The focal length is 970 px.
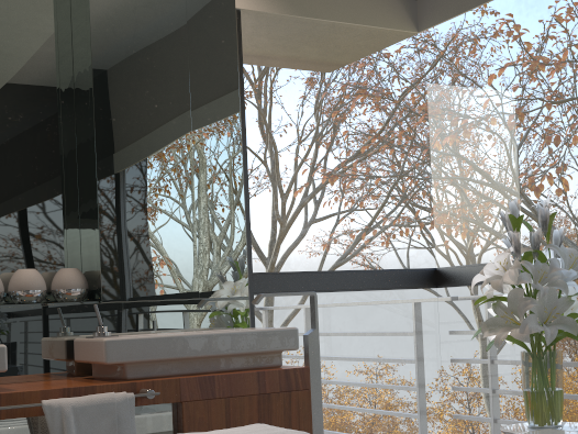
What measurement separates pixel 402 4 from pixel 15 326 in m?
2.27

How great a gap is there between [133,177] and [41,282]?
20.9 inches

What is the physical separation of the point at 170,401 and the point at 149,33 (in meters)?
1.47

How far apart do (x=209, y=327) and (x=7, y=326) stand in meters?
0.78

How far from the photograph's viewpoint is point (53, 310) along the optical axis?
362cm

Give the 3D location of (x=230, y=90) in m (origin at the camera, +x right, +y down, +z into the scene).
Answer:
(-0.24, -0.52, 4.07)

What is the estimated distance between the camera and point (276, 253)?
25.3 metres

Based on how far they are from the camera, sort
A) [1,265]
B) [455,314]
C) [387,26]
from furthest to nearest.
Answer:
[455,314] > [387,26] > [1,265]

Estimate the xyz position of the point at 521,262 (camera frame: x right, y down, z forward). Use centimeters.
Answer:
(77, 15, 317)

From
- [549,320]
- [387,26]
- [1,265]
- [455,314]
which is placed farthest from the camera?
[455,314]

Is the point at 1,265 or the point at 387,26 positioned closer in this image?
the point at 1,265

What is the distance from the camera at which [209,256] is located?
3.94 metres

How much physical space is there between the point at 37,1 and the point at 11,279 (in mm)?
1114

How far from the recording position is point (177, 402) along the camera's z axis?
3363mm

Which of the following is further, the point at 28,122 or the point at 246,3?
the point at 246,3

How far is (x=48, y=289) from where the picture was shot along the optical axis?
3.84m

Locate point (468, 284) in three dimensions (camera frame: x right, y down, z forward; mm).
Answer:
(800, 298, 4295)

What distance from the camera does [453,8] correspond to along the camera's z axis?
4352mm

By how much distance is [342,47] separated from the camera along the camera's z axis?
1067 cm

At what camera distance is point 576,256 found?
3.23m

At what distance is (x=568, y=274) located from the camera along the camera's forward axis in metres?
3.16

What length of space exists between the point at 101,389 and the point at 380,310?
399 cm
